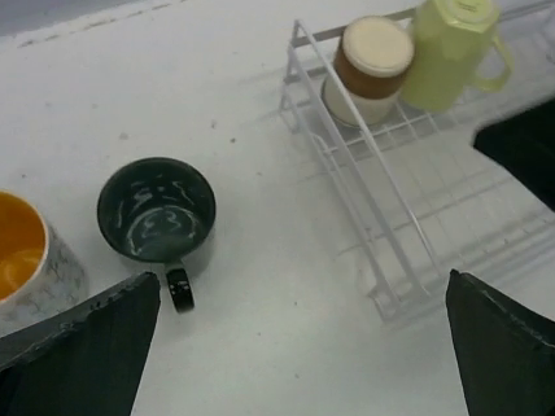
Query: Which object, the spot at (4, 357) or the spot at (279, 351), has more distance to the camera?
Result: the spot at (279, 351)
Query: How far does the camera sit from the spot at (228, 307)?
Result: 46.4 centimetres
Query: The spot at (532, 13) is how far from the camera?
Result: 66.2 centimetres
